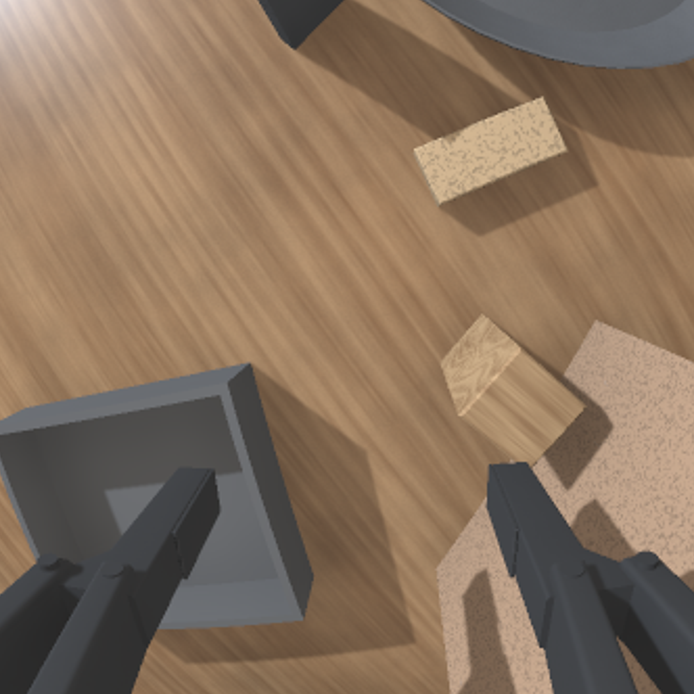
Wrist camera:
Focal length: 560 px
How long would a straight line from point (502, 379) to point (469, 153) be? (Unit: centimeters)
10

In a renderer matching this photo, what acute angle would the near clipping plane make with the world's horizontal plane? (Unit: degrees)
12

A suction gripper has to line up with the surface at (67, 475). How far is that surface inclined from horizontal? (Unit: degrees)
0

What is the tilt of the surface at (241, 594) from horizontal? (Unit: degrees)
90

